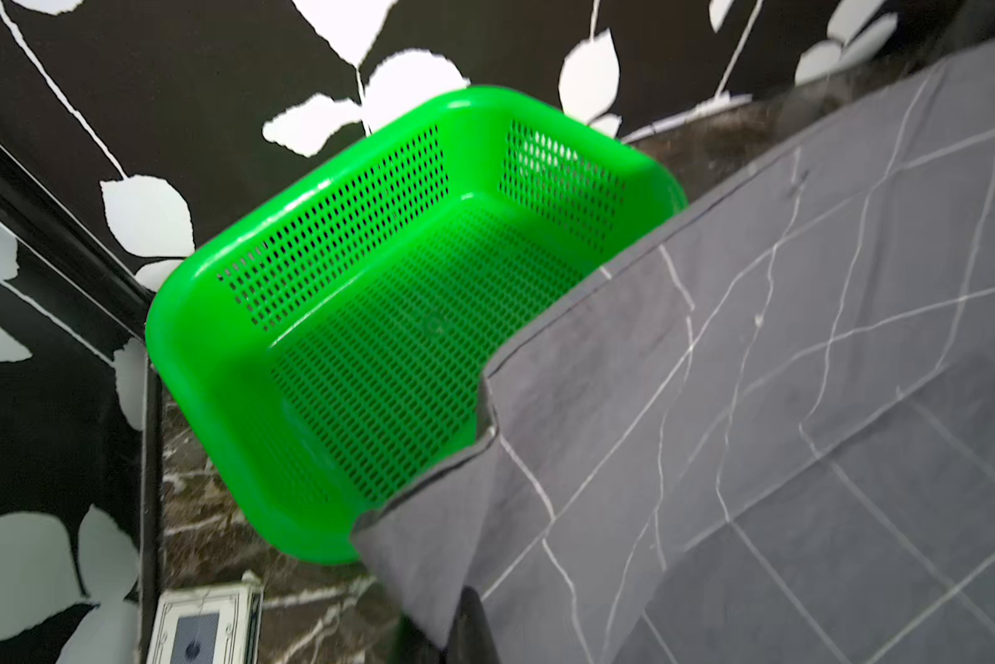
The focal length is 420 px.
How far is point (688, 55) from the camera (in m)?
0.467
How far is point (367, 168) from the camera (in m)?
0.383
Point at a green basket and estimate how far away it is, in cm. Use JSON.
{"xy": [330, 326], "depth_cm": 40.7}
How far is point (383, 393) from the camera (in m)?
0.368
